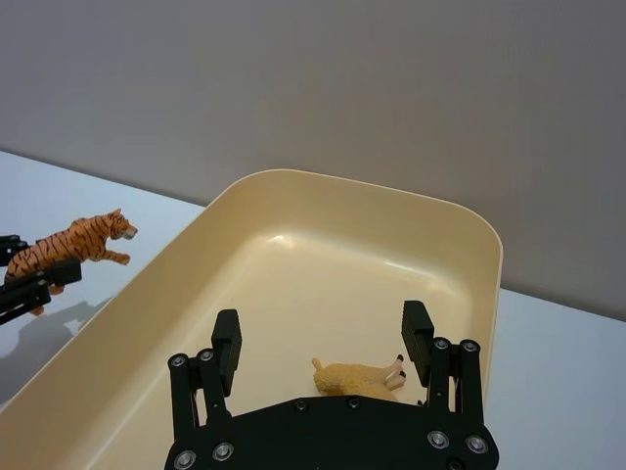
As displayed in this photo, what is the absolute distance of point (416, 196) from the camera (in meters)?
0.33

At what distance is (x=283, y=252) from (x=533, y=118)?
25.1cm

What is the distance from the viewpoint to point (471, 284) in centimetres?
33.2

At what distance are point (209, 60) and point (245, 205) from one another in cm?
13.5

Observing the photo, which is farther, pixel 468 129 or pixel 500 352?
pixel 500 352

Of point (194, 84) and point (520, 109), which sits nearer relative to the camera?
point (520, 109)

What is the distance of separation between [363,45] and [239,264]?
23.2cm

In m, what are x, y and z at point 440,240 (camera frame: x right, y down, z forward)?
(0.114, 0.004, 0.342)

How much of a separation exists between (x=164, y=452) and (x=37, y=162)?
509 millimetres

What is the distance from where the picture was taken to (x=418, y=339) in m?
0.16

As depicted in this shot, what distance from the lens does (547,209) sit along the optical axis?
28.6 centimetres

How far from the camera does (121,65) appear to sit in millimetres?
381

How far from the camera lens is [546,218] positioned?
29.2 centimetres

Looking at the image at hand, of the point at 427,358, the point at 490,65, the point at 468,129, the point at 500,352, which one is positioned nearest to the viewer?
the point at 427,358

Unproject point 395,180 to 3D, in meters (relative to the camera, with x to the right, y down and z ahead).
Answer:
(0.072, -0.047, 0.333)

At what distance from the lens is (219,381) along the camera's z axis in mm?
139

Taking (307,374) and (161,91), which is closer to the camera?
(307,374)

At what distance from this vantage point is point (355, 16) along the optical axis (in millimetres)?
253

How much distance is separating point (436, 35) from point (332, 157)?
0.13 meters

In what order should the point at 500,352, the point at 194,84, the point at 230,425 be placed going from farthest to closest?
the point at 194,84
the point at 500,352
the point at 230,425

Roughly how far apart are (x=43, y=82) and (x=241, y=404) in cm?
43.8

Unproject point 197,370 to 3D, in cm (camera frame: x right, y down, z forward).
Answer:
(-4.3, 5.1, 14.4)

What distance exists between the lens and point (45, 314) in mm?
382
